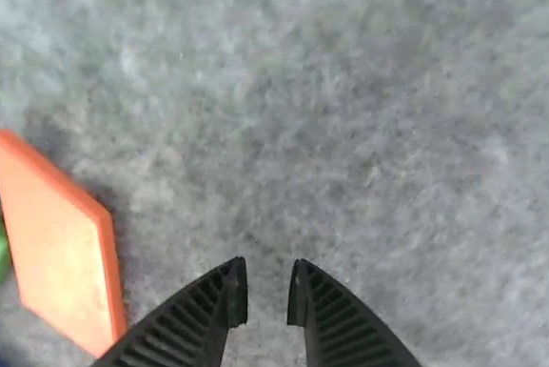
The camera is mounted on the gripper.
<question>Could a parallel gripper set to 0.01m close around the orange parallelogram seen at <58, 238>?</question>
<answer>no</answer>
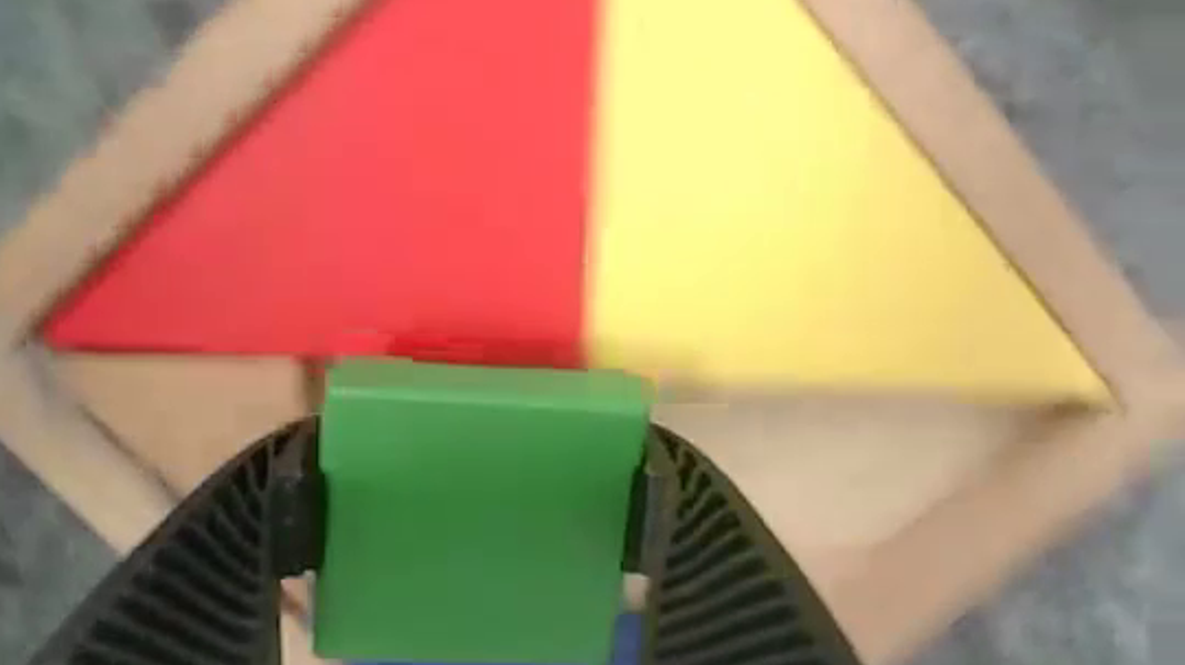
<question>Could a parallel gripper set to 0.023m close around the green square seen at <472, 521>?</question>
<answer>no</answer>
